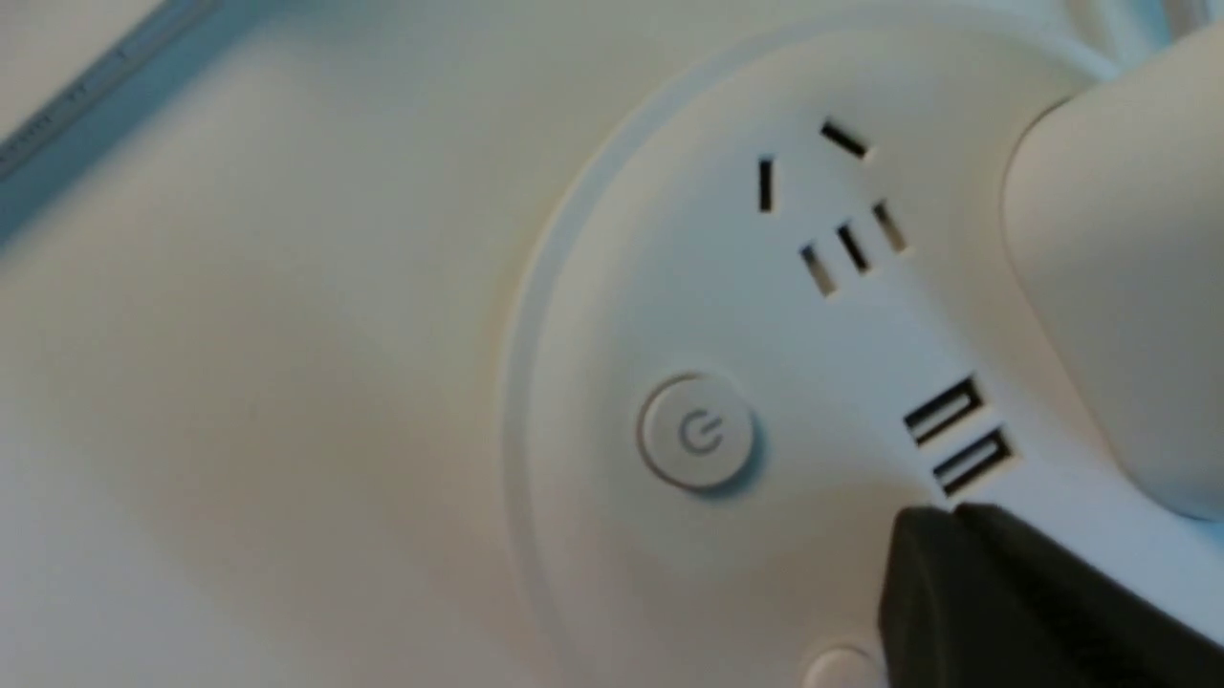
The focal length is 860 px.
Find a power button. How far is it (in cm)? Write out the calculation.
Position in the image: (694, 426)
Edges: (639, 432), (754, 432)
Span in pixels = 754 − 639 = 115 px
Real span ≈ 1.5 cm
Depth = focal length × real span / span in pixels = 860 × 1.5 / 115 = 11.2 cm
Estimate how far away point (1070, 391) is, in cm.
12.3
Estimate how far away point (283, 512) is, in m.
0.134
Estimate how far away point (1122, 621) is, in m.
0.092
